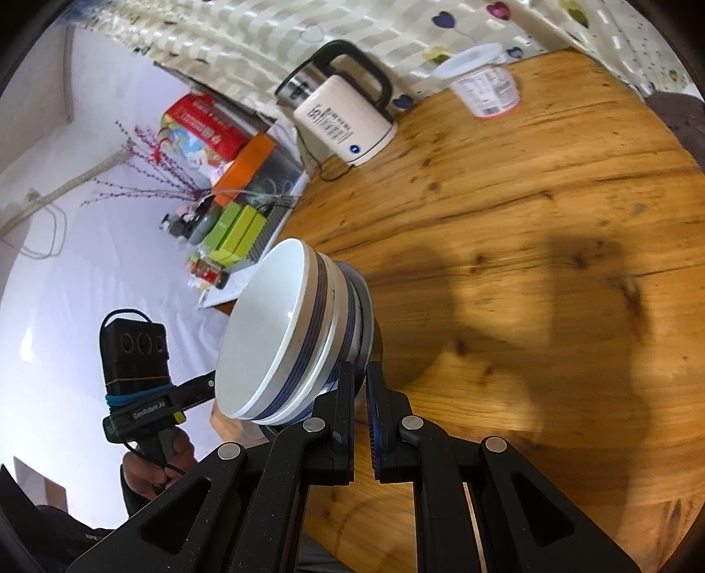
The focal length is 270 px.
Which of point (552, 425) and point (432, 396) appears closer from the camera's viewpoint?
point (552, 425)

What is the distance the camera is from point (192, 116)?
0.595 metres

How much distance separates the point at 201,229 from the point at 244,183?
193 mm

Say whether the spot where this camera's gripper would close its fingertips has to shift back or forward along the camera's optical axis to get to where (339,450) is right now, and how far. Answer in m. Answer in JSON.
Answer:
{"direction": "back", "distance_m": 0.058}

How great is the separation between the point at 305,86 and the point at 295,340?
1.663 ft

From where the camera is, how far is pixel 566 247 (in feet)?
0.509

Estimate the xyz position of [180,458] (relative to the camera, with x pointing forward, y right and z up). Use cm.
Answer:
(18.9, -16.5, -15.3)

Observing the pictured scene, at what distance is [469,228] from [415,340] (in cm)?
11.9

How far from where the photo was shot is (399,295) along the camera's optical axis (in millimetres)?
267

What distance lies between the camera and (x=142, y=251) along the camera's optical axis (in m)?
1.016

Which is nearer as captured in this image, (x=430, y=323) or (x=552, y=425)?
(x=552, y=425)

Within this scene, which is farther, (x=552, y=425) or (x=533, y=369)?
(x=533, y=369)

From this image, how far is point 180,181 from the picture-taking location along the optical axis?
90.5cm

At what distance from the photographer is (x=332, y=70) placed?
38.4 cm

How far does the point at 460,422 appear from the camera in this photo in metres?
0.164

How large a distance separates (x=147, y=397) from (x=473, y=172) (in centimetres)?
38.2

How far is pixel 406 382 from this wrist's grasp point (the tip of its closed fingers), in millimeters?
101

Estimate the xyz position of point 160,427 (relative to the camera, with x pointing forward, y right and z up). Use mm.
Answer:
(176, -169, -114)

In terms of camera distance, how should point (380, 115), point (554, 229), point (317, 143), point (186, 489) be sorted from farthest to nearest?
point (317, 143) → point (380, 115) → point (554, 229) → point (186, 489)

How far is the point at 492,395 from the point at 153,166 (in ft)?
4.466

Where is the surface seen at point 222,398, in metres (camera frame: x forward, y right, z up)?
(0.141, -0.077, -0.059)

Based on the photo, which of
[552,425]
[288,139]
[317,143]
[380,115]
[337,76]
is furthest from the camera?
[288,139]

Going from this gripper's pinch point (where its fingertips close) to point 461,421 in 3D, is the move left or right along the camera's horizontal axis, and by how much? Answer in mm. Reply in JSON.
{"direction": "right", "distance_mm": 75}

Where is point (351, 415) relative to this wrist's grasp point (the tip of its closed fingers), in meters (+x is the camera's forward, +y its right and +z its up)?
(-0.044, -0.001, -0.002)

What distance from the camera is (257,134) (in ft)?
2.403

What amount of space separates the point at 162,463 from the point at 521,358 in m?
0.314

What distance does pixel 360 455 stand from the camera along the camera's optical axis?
0.208 meters
